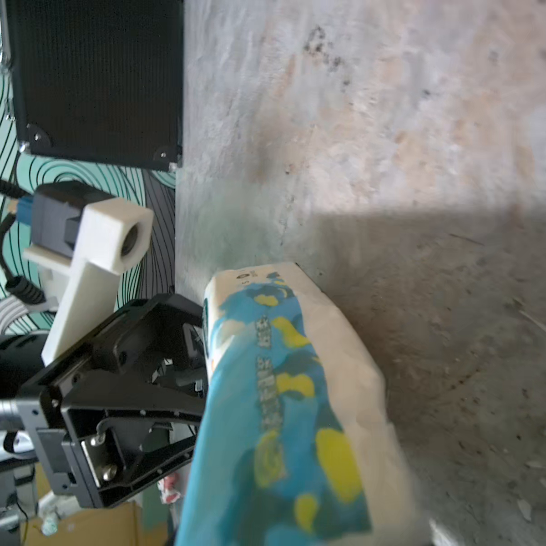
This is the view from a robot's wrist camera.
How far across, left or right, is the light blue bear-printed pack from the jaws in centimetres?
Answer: right: 0.9
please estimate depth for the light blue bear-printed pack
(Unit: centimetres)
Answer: 5.7
